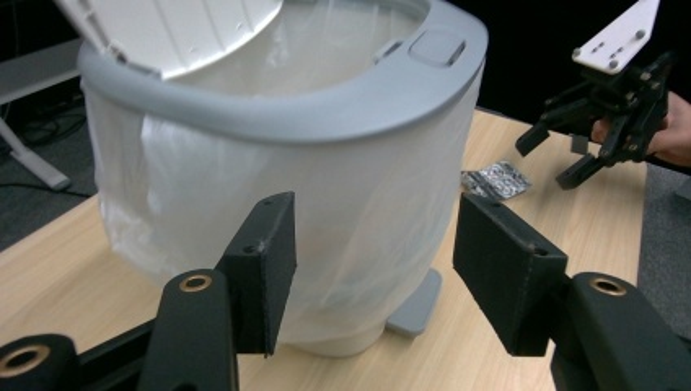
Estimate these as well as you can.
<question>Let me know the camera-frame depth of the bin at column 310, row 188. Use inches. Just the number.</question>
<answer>5.8</answer>
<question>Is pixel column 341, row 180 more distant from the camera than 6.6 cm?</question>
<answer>yes</answer>
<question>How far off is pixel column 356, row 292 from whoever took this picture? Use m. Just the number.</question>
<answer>0.210</answer>
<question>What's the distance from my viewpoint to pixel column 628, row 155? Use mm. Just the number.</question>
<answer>330</answer>
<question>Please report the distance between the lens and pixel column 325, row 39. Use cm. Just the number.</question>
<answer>27.4</answer>
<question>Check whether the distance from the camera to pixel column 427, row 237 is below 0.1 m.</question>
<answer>no</answer>
